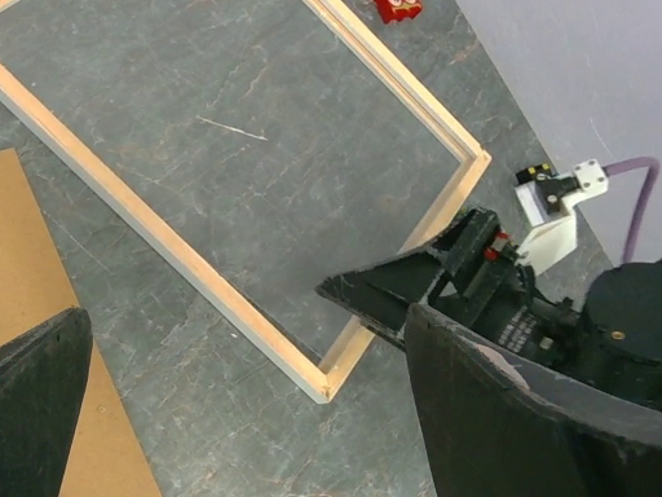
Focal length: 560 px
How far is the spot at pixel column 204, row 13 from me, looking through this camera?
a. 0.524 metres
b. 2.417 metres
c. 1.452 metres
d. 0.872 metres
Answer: a
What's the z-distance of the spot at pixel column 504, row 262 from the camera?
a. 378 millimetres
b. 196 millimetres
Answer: a
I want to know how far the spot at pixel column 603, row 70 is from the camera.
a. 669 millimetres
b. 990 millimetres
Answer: a
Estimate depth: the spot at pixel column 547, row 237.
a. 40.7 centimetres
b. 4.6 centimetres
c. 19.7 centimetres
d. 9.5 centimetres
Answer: a
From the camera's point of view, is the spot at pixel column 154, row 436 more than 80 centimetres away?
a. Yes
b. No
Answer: b
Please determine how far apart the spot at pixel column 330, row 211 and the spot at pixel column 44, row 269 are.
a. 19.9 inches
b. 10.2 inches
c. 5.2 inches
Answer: b
